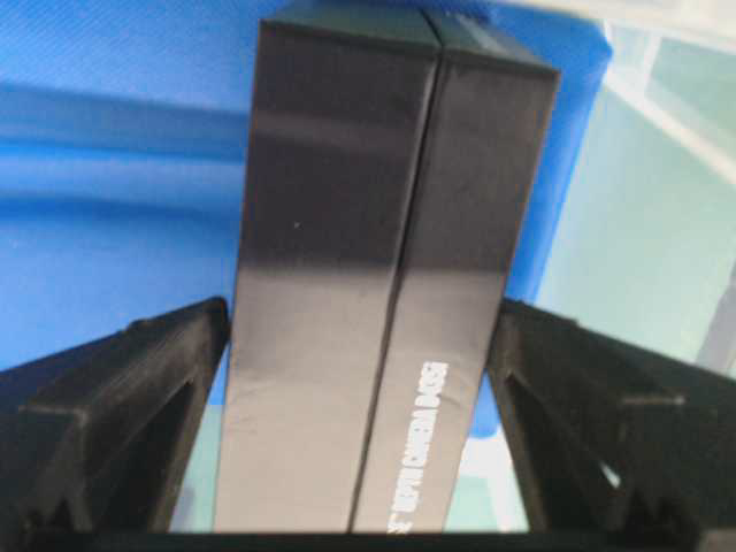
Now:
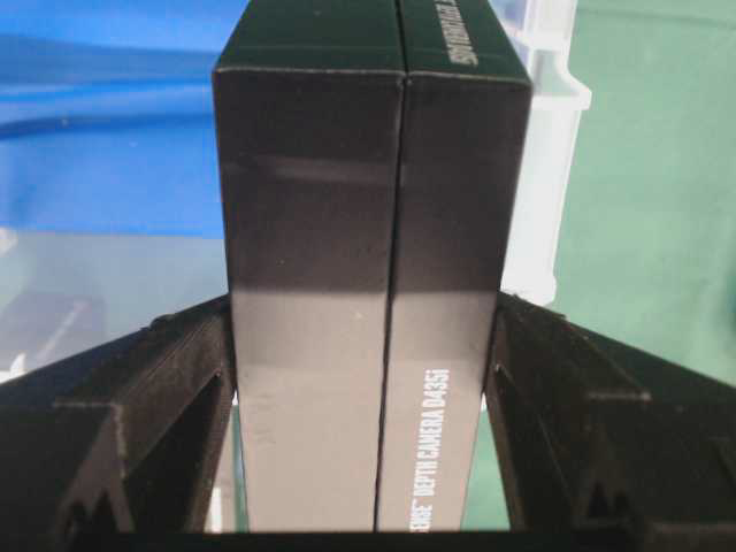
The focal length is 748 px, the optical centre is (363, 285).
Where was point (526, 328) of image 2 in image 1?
on the gripper
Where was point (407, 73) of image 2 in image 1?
moved
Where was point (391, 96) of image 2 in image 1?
moved
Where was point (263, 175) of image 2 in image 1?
moved
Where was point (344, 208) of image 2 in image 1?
moved
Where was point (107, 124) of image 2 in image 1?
out of view
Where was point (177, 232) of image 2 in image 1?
hidden
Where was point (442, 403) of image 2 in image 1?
moved
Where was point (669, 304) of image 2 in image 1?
out of view
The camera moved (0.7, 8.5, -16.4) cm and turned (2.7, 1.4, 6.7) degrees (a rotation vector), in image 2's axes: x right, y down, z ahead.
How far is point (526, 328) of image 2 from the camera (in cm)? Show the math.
In image 1: it moves with the camera, so can't triangulate
Estimated depth: about 12.4 cm
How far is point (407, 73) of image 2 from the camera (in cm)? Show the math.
In image 1: it moved, so can't triangulate
Estimated depth: about 11.7 cm
